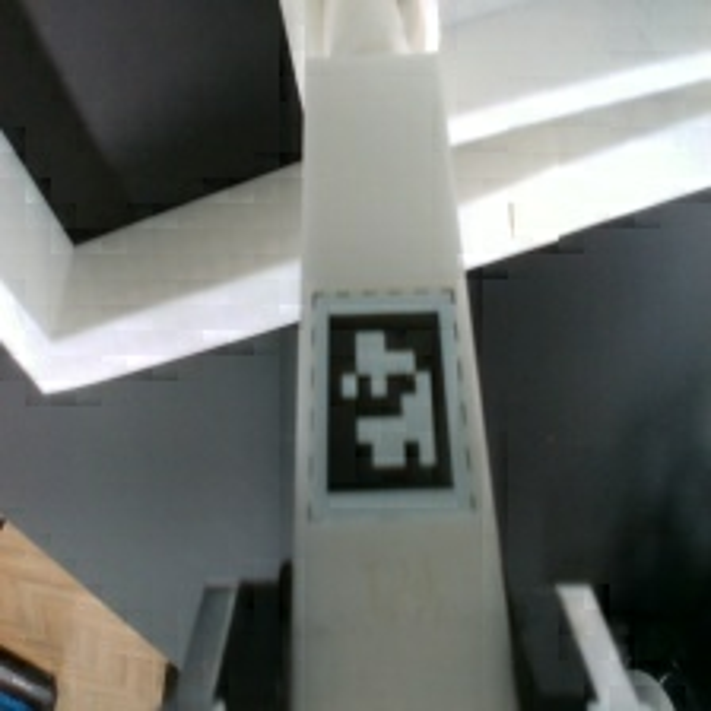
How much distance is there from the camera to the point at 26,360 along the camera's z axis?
21.3cm

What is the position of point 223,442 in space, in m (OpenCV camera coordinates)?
(-0.085, 0.032, 0.310)

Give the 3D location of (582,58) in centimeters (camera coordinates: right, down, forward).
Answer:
(7.3, -5.4, 16.5)

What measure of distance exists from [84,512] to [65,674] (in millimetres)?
3440

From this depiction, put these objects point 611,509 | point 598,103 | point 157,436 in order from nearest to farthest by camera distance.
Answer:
1. point 598,103
2. point 157,436
3. point 611,509

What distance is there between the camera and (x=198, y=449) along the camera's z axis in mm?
314

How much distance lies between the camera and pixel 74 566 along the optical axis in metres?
0.405

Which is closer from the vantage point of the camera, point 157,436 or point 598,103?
point 598,103

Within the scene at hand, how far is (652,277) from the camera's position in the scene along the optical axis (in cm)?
23.6

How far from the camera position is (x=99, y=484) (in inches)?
13.25

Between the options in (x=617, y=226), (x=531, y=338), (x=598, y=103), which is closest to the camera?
(x=598, y=103)

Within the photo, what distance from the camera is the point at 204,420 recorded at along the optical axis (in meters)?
0.297

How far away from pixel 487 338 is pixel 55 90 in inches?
7.83

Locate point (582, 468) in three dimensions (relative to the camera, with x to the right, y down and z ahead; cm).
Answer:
(14.3, 4.3, 32.3)

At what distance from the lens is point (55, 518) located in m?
0.362

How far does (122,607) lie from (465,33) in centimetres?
41.9

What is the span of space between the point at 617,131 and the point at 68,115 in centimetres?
19.6

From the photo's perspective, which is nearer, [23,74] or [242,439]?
[23,74]

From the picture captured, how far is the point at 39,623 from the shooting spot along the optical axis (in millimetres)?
2889

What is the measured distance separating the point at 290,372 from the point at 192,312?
3.21 inches

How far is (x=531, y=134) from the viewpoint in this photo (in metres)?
0.166

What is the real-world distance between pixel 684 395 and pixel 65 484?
1.263 feet

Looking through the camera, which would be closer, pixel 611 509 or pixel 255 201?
pixel 255 201
